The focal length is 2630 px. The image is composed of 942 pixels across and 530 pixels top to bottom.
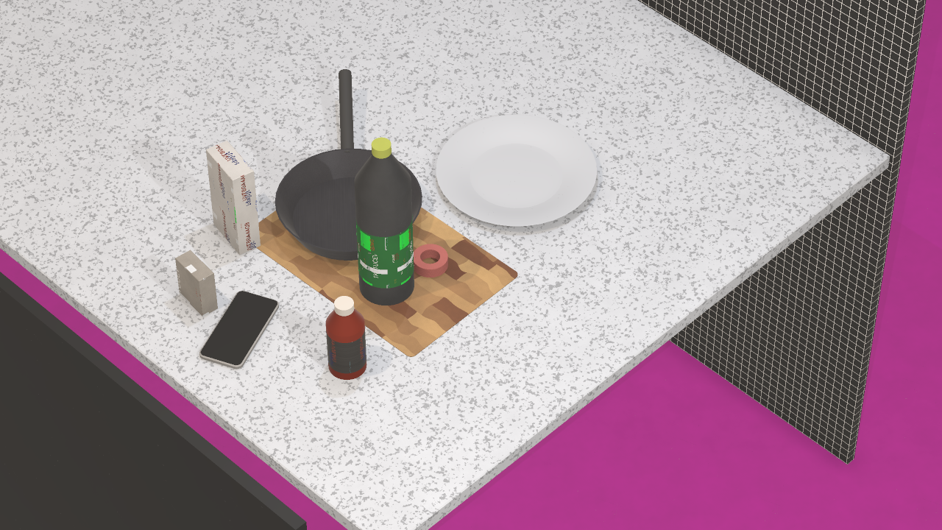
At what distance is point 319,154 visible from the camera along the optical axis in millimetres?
4353

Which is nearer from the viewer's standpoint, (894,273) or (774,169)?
(774,169)

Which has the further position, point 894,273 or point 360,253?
point 894,273

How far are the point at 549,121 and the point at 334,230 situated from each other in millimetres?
431

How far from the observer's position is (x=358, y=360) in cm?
404.4

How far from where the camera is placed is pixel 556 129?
174.68 inches

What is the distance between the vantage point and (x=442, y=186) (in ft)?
14.234

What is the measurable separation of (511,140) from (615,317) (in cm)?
43.2

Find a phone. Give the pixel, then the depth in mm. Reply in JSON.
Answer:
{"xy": [239, 330], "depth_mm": 4130}

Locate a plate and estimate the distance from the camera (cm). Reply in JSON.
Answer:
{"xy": [516, 170], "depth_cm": 438.5}

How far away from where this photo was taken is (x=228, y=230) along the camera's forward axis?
4249 mm

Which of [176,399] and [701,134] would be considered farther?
[176,399]

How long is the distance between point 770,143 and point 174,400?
1353mm

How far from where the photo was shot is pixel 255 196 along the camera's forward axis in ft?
13.734

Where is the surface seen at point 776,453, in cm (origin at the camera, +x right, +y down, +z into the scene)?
(58.1, 35.8, 500.4)

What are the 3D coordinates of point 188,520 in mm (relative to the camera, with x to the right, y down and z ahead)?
(-415, 374, 3858)

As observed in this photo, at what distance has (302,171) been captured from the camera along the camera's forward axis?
4341 millimetres

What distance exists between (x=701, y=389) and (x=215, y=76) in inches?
47.10

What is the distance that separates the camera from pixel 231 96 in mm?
4521
